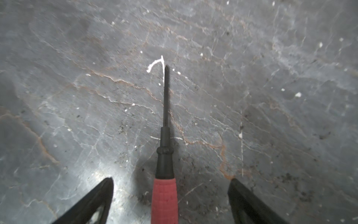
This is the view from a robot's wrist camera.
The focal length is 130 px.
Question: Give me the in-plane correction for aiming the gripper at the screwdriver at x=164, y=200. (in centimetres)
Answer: The offset is 0.5 cm left and 1.5 cm down.

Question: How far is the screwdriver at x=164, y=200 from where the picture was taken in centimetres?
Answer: The camera is 9.8 cm from the screwdriver at x=164, y=200.

